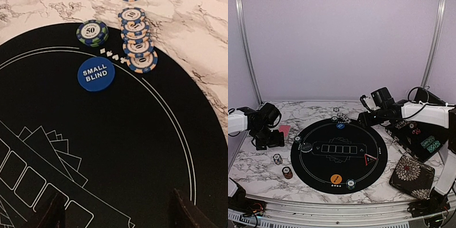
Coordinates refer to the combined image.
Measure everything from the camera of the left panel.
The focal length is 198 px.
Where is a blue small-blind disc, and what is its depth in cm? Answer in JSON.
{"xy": [96, 73], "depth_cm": 24.9}
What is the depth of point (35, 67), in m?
0.272
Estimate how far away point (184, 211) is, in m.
0.072
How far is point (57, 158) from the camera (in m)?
0.227
